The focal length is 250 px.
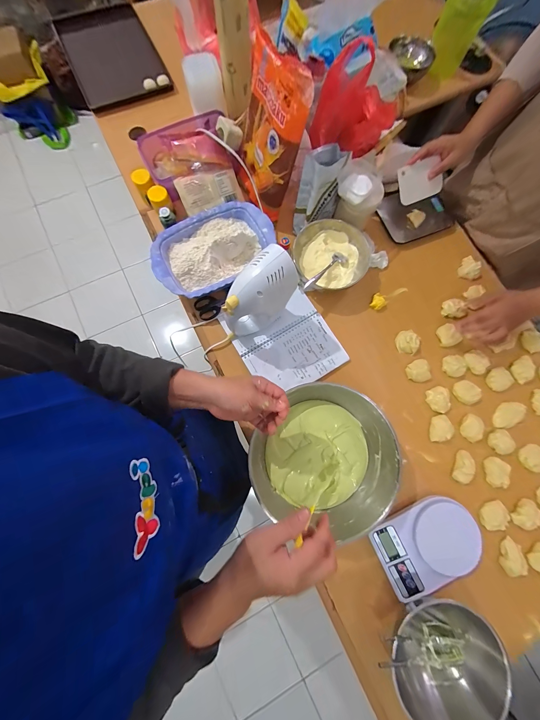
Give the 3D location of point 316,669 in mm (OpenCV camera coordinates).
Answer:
(198, 1334, 1083)

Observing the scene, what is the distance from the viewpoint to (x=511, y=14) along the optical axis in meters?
1.072

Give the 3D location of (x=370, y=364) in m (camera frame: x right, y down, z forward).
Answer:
(0.234, 0.011, 0.587)

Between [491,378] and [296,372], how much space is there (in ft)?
1.454

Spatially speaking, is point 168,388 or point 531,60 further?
point 531,60

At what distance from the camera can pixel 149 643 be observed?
202mm

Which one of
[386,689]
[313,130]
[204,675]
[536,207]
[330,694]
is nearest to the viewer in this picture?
[386,689]

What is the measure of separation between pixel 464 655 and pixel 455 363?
0.541 meters

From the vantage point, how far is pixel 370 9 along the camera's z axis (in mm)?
540

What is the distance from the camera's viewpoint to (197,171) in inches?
22.01

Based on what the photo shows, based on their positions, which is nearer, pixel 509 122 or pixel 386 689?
pixel 386 689

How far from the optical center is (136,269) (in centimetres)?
139.2

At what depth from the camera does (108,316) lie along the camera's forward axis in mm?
1490

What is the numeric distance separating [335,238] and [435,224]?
0.922 feet

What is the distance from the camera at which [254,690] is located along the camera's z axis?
110.3 centimetres

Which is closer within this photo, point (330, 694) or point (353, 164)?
point (353, 164)

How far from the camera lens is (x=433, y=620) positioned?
0.476m

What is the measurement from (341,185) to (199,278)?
0.364m

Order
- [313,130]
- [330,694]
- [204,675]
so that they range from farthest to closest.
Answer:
[204,675] → [330,694] → [313,130]

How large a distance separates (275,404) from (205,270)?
36.8cm

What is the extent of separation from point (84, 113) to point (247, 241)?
1851 mm

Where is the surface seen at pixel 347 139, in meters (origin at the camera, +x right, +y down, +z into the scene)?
(0.191, -0.548, 0.625)

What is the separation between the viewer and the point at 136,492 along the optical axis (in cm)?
20.5
